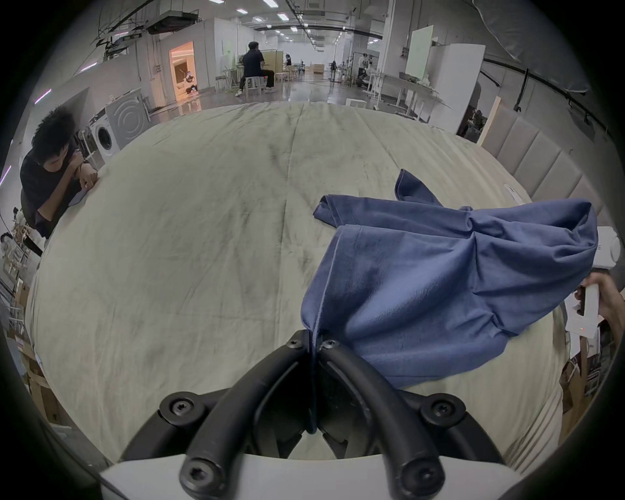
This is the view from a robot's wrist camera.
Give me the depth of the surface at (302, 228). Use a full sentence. Seen from the camera, the surface at (302, 228) lies at a depth of 217 millimeters.
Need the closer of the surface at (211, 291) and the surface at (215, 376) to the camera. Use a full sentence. The surface at (211, 291) and the surface at (215, 376) differ in depth, and the closer of them is the surface at (215, 376).
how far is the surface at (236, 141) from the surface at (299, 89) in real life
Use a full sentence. The surface at (299, 89) and the surface at (236, 141) are 4764 millimeters apart.
